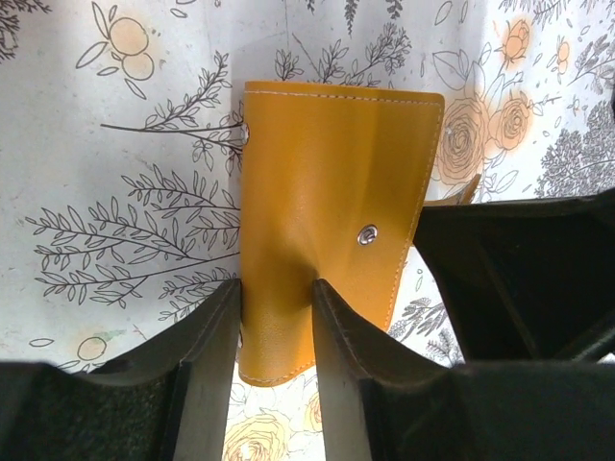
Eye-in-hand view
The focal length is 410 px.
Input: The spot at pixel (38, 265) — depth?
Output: 4.4 inches
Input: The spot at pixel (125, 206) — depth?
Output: 4.8 inches
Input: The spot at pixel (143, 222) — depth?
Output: 4.9 inches
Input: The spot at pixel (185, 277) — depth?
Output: 5.4 inches
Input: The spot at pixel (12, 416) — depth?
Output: 1.2 inches
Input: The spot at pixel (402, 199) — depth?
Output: 6.3 inches
